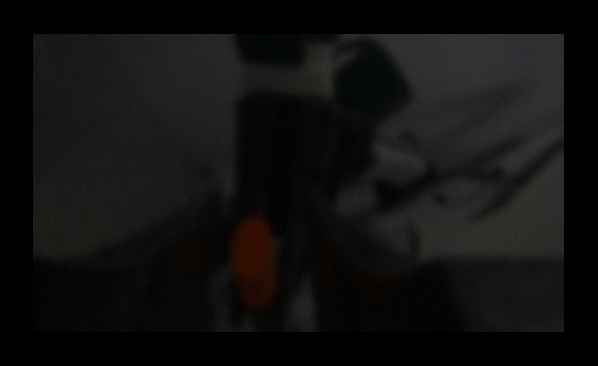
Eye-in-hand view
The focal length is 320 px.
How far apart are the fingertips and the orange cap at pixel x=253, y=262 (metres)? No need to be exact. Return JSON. {"estimate_m": 0.04}
